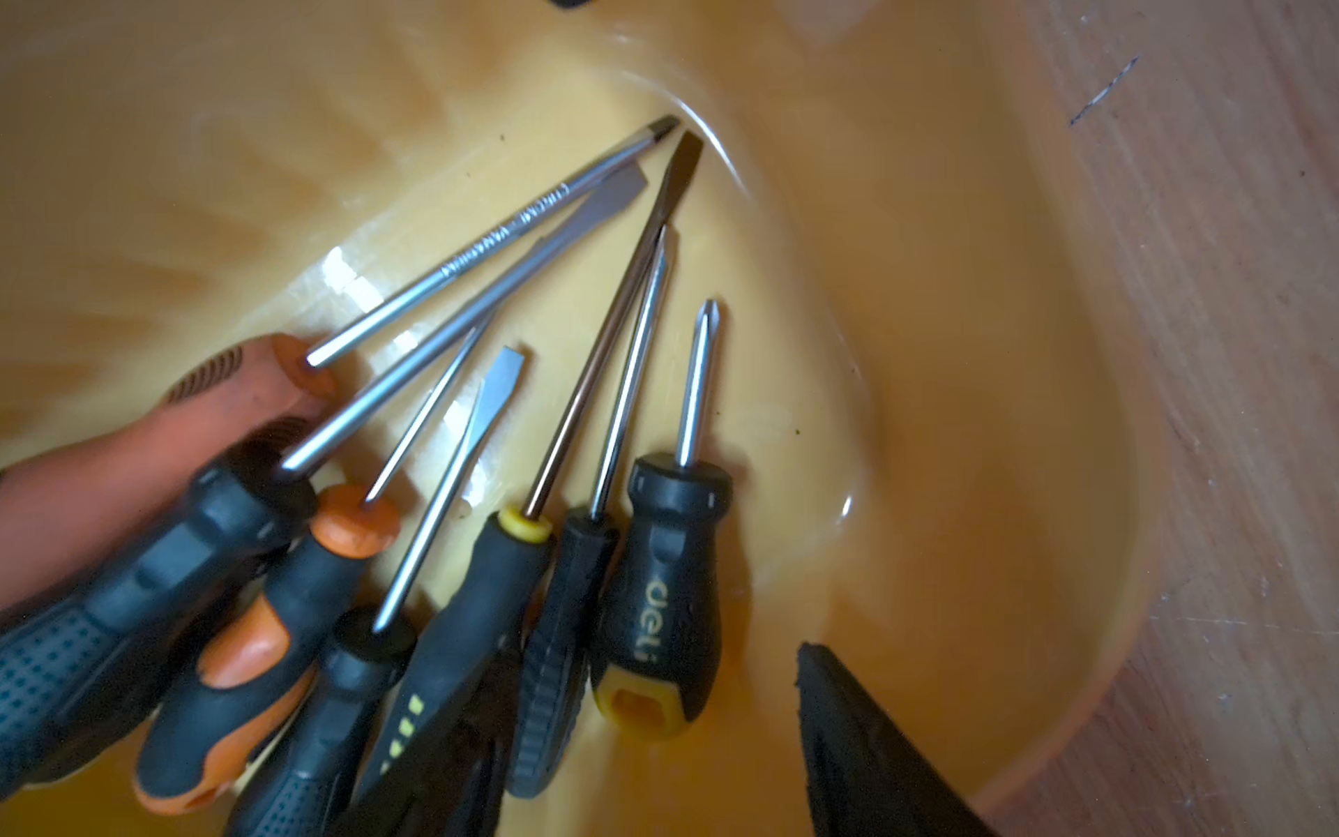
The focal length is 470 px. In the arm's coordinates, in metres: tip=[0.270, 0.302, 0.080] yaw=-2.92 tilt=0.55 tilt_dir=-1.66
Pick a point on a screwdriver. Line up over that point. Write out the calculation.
Screwdriver: at (657, 623)
Spot straight below the gripper: (635, 611)
Gap right in the image ≈ 0.005 m
Gap up in the image ≈ -0.003 m
Image right, in the arm's axes = (cos(yaw), sin(yaw)) = (cos(-2.92), sin(-2.92)) = (-0.976, -0.220)
Image up, in the arm's axes = (-sin(yaw), cos(yaw)) = (0.220, -0.976)
Move = gap right × image right + gap up × image up = 0.005 × (-0.976, -0.220) + (-0.003) × (0.220, -0.976) = (-0.006, 0.002) m
Goal = tip + move = (0.270, 0.302) + (-0.006, 0.002) = (0.264, 0.304) m
Length of the move = √((-0.006)² + 0.002²) = 0.006 m
Lined up before moving (within 0.02 m)? 0.006 < 0.02, so yes
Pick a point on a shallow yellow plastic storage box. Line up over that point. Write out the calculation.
Shallow yellow plastic storage box: at (253, 158)
Spot straight below the gripper: (635, 611)
Gap right in the image ≈ -0.097 m
Gap up in the image ≈ 0.108 m
Image right, in the arm's axes = (cos(yaw), sin(yaw)) = (cos(-2.92), sin(-2.92)) = (-0.976, -0.220)
Image up, in the arm's axes = (-sin(yaw), cos(yaw)) = (0.220, -0.976)
Move = gap right × image right + gap up × image up = -0.097 × (-0.976, -0.220) + 0.108 × (0.220, -0.976) = (0.118, -0.084) m
Goal = tip + move = (0.270, 0.302) + (0.118, -0.084) = (0.388, 0.218) m
Length of the move = √(0.118² + (-0.084)²) = 0.145 m
Lined up before moving (within 0.02 m)? 0.145 ≥ 0.02, so no
